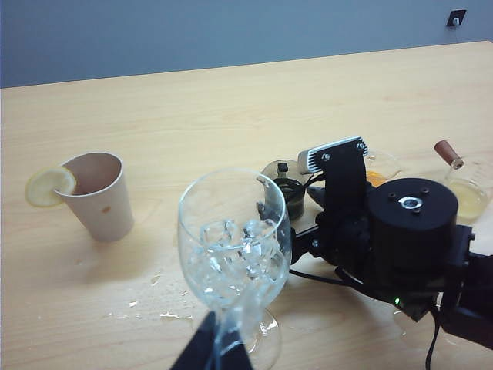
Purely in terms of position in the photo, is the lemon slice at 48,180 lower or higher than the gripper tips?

Higher.

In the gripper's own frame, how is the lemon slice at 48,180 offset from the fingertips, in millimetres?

206 mm to the left, 94 mm down and 257 mm forward.

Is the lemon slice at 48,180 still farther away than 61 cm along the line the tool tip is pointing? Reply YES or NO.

NO

